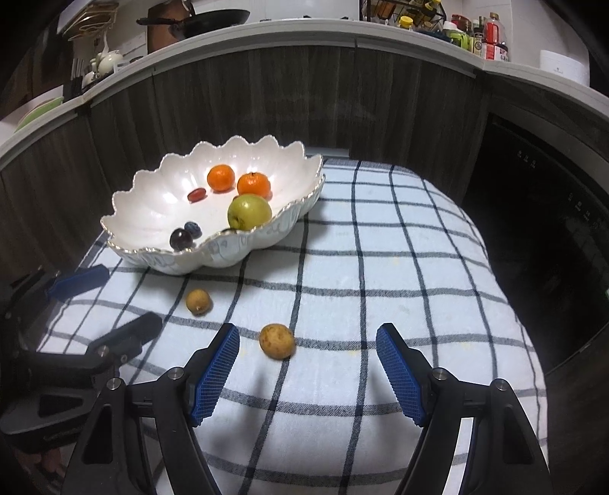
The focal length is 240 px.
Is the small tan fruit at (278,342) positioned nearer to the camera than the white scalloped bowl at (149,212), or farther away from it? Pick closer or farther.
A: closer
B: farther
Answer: A
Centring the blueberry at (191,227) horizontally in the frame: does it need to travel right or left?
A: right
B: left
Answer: A
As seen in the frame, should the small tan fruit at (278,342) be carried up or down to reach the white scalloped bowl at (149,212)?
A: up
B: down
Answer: A
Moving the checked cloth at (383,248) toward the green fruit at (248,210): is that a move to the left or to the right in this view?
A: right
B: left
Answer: B
